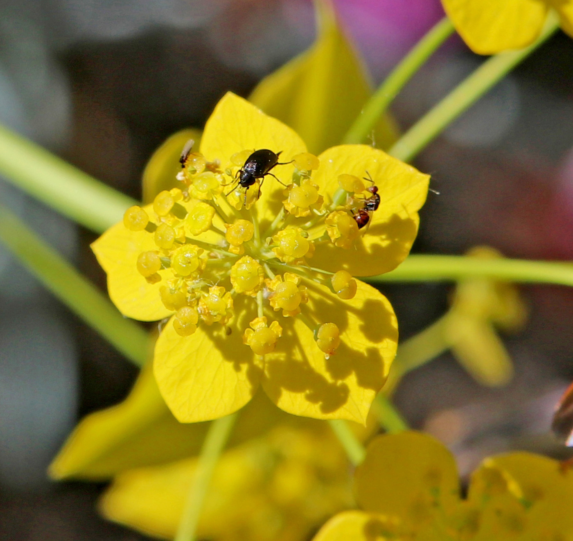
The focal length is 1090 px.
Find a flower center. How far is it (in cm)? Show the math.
Location: (246, 251)
Edge pixels: (139, 255), (364, 231)
Span in the image = √((364 - 139)² + (255 - 231)²) = 226 px
Real span ≈ 1.2 cm
Depth = focal length × real span / span in the image = 1090 × 1.2 / 226 = 5.8 cm
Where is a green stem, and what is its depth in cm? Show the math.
Location: (464, 97)
Edge pixels: (392, 155), (557, 20)
Span in the image = √((557 - 392)² + (155 - 20)²) = 213 px
Real span ≈ 1.4 cm
Depth = focal length × real span / span in the image = 1090 × 1.4 / 213 = 7.2 cm
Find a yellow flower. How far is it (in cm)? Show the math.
Location: (269, 253)
Edge pixels: (175, 416), (345, 145)
Span in the image = √((345 - 175)² + (416 - 145)²) = 320 px
Real span ≈ 1.7 cm
Depth = focal length × real span / span in the image = 1090 × 1.7 / 320 = 5.8 cm
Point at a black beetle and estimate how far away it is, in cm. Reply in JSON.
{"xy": [258, 169], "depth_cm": 5.7}
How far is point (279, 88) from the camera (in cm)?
8.3
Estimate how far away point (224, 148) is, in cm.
6.0
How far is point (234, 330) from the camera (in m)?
0.059
